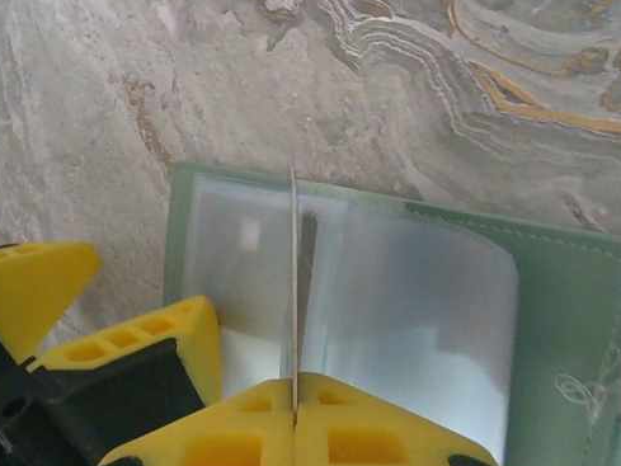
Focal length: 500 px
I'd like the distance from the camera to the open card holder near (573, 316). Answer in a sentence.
It's roughly 121 mm from the lens.
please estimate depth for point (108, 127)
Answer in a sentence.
It's 244 mm away.
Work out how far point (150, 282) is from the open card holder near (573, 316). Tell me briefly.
Estimated: 171 mm.
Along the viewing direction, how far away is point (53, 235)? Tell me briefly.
Roughly 281 mm.
